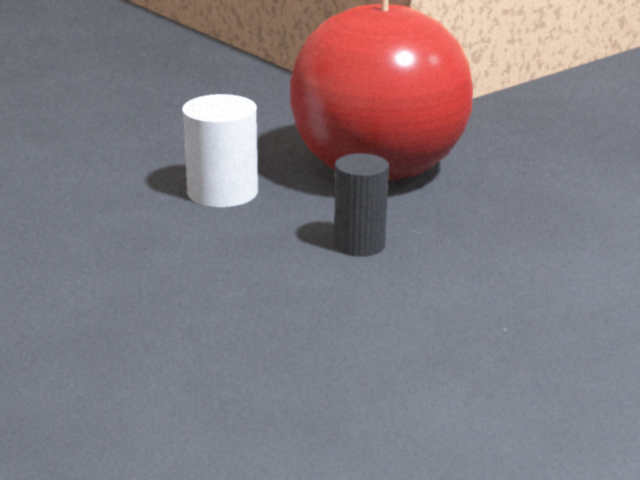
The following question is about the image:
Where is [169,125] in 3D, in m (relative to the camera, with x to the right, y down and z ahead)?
(-0.065, -0.049, 0.456)

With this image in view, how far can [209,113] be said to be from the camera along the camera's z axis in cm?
37.8

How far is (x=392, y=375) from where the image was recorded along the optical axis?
0.29 metres

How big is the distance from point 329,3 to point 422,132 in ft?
0.43

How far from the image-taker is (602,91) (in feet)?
1.64

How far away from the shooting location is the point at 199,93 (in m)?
0.49

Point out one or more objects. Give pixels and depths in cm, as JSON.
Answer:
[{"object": "cylinder", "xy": [221, 150], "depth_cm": 37.7}]

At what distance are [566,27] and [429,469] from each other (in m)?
0.31

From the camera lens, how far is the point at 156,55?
0.54 m

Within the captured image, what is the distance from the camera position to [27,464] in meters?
0.26

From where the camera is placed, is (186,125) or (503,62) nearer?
(186,125)

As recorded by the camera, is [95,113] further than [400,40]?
Yes

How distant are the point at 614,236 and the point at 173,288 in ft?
0.51

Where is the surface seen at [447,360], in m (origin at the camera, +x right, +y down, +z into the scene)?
(0.037, 0.035, 0.302)

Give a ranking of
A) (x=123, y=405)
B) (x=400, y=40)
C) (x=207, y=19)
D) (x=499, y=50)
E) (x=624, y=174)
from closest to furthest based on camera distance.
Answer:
(x=123, y=405) < (x=400, y=40) < (x=624, y=174) < (x=499, y=50) < (x=207, y=19)

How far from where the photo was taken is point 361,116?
37.1 cm

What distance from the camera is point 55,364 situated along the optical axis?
11.75 inches
